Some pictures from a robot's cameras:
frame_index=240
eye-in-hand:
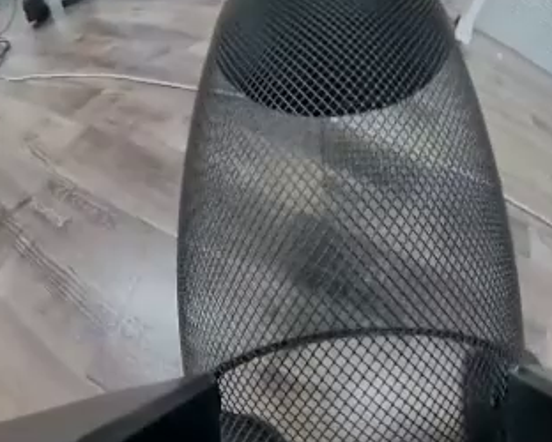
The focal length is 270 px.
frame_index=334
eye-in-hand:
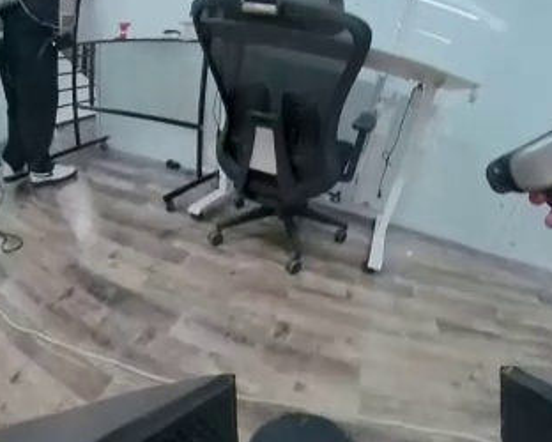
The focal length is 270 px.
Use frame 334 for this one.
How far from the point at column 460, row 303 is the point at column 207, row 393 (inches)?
Looks like 49.6 inches.
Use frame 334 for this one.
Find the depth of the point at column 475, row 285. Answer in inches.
It's about 42.1 inches away.
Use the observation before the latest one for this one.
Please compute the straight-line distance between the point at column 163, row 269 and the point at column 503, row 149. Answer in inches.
Close to 27.2 inches.
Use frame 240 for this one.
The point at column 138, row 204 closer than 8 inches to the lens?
No
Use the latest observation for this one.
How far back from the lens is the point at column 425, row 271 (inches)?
Close to 46.2 inches.
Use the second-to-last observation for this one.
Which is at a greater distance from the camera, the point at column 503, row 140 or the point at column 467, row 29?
The more distant is the point at column 467, row 29.
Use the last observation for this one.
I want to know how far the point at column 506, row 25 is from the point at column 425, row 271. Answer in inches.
That's roughly 56.4 inches.
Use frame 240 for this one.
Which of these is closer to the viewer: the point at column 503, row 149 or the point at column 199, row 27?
The point at column 503, row 149 is the nearer one.
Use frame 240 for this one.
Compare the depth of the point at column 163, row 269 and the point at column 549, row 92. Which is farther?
That would be the point at column 549, row 92.
